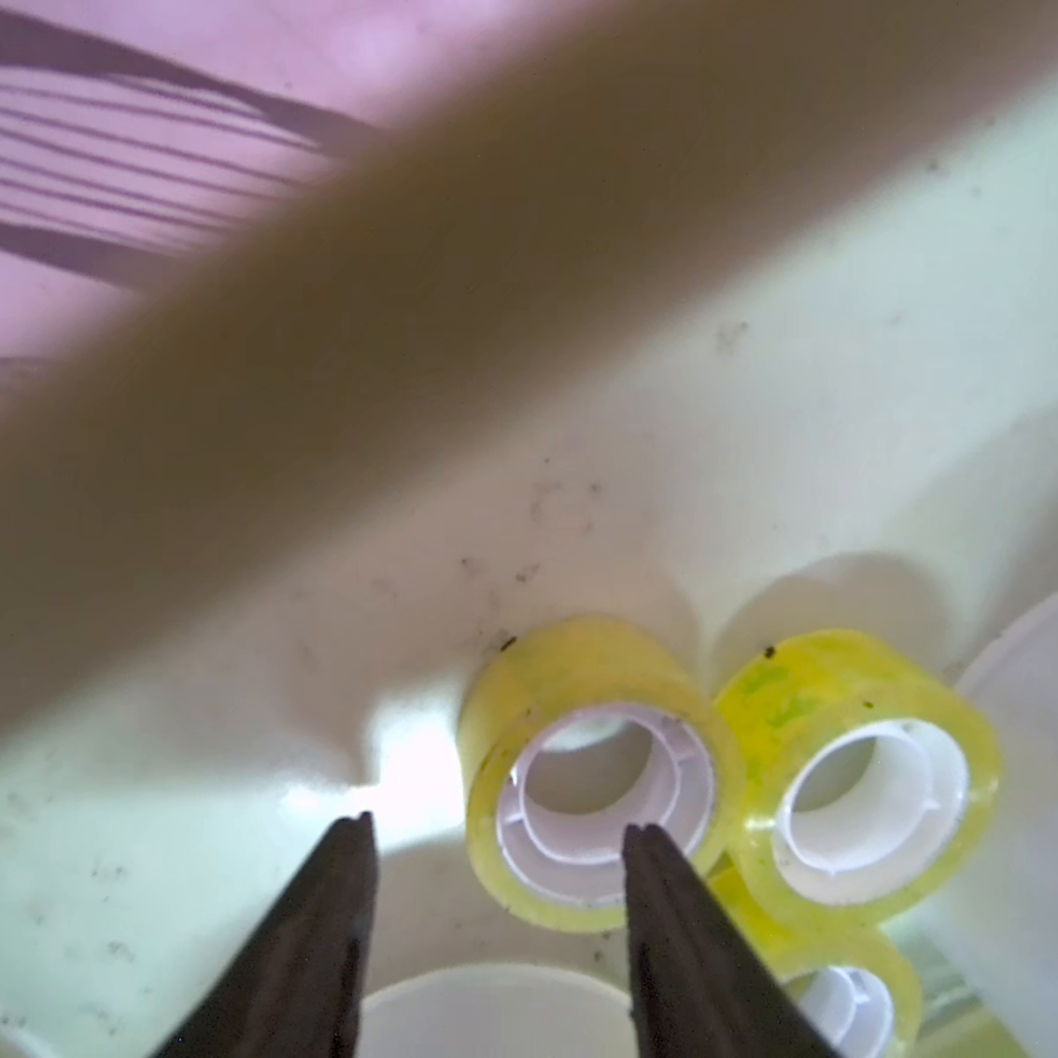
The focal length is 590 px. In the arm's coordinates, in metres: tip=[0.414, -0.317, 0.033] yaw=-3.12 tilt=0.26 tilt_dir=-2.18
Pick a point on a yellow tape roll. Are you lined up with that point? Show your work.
Yellow tape roll: at (598, 659)
Spot straight below the gripper: (501, 854)
Gap right in the image ≈ 0.016 m
Gap up in the image ≈ 0.030 m
Image right, in the arm's axes = (cos(yaw), sin(yaw)) = (cos(-3.12), sin(-3.12)) = (-1.000, -0.022)
Image up, in the arm's axes = (-sin(yaw), cos(yaw)) = (0.022, -1.000)
Move = gap right * image right + gap up * image up = 0.016 * (-1.000, -0.022) + 0.030 * (0.022, -1.000) = (-0.015, -0.030) m
Target = tip + move = (0.414, -0.317) + (-0.015, -0.030) = (0.399, -0.347) m
Length of the move = sqrt((-0.015)^2 + (-0.030)^2) = 0.034 m
Lined up (within 0.02 m)? 0.034 >= 0.02, so no
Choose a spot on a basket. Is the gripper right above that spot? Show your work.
Basket: at (874, 367)
Spot straight below the gripper: (501, 854)
Gap right in the image ≈ 0.062 m
Gap up in the image ≈ 0.071 m
Image right, in the arm's axes = (cos(yaw), sin(yaw)) = (cos(-3.12), sin(-3.12)) = (-1.000, -0.022)
Image up, in the arm's axes = (-sin(yaw), cos(yaw)) = (0.022, -1.000)
Move = gap right * image right + gap up * image up = 0.062 * (-1.000, -0.022) + 0.071 * (0.022, -1.000) = (-0.060, -0.072) m
Target = tip + move = (0.414, -0.317) + (-0.060, -0.072) = (0.354, -0.389) m
Length of the move = sqrt((-0.060)^2 + (-0.072)^2) = 0.094 m
Lined up (within 0.02 m)? 0.094 >= 0.02, so no
